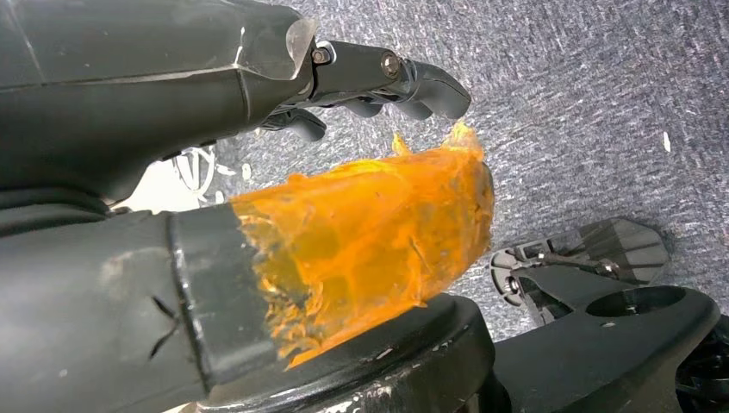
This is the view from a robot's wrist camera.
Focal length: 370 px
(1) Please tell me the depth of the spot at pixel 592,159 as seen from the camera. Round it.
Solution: ~43 cm
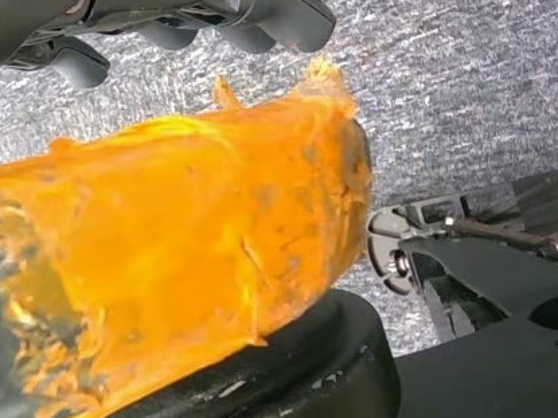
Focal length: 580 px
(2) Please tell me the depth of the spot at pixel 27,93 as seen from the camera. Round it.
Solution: ~75 cm
